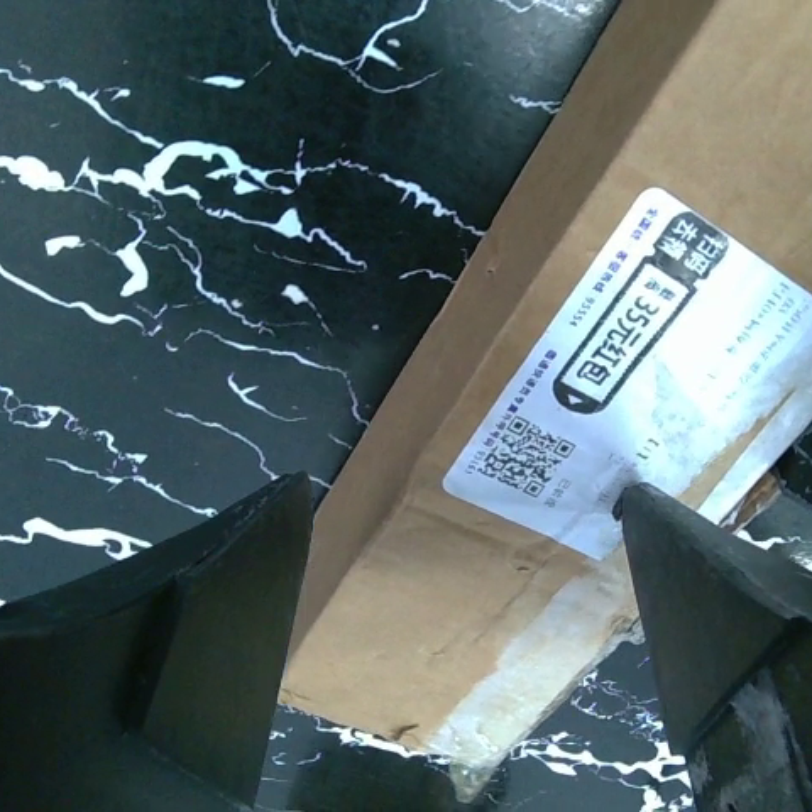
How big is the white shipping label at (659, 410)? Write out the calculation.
True size ≈ 7.5 cm
Edge pixels: (566, 544), (763, 262)
Size in the image = √((763 - 566)² + (544 - 262)²) = 344 px
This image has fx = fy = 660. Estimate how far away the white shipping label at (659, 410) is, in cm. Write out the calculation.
Depth = focal length · true size / size in the image = 660 · 7.5 / 344 = 14.4 cm
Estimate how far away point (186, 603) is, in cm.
8.4
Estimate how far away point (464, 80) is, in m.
0.175
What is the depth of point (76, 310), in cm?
20.2
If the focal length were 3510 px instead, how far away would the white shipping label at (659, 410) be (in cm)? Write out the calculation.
Depth = focal length · true size / size in the image = 3510 · 7.5 / 344 = 76.5 cm
